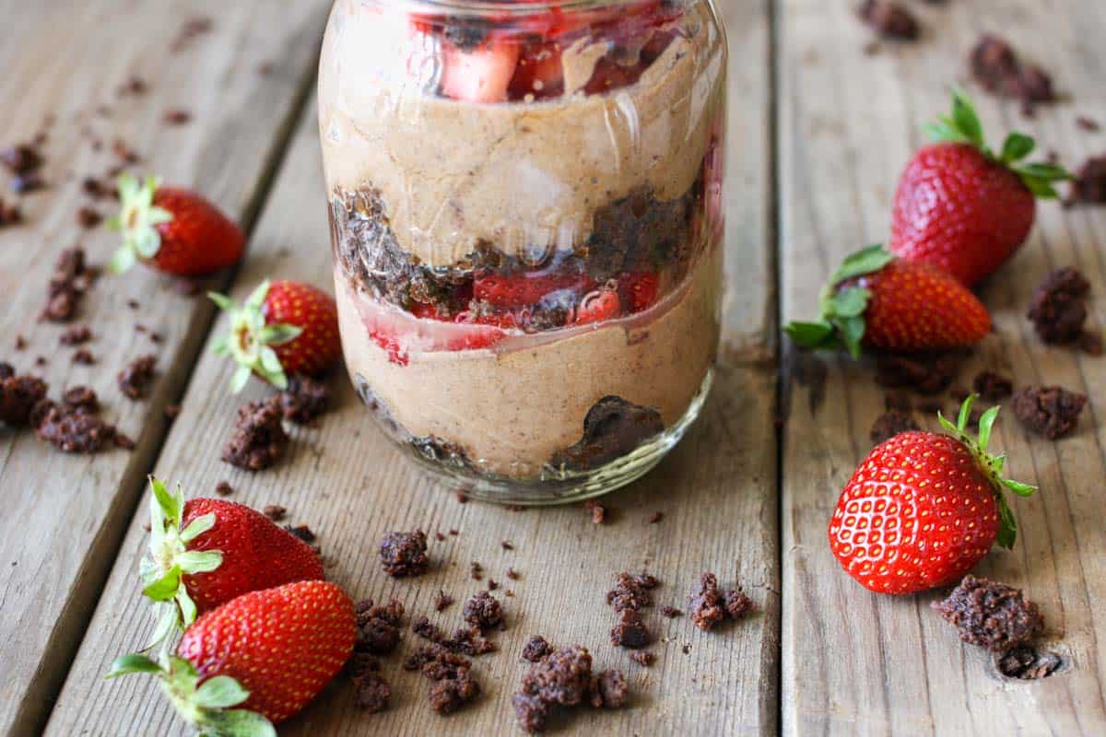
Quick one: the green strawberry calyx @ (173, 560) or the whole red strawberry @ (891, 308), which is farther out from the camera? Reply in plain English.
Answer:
It's the whole red strawberry.
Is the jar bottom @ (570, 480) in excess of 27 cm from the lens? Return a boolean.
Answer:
true
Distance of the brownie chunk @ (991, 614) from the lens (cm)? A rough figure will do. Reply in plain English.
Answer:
38 cm, roughly.
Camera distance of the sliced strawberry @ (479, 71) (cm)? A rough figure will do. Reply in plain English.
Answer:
Close to 37 cm.
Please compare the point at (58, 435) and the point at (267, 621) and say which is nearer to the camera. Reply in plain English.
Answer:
The point at (267, 621) is the nearer one.
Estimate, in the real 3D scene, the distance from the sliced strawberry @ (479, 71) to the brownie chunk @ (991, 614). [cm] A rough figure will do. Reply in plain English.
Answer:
Around 15 cm, point to point.
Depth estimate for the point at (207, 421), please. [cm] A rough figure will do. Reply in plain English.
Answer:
That's 46 cm.
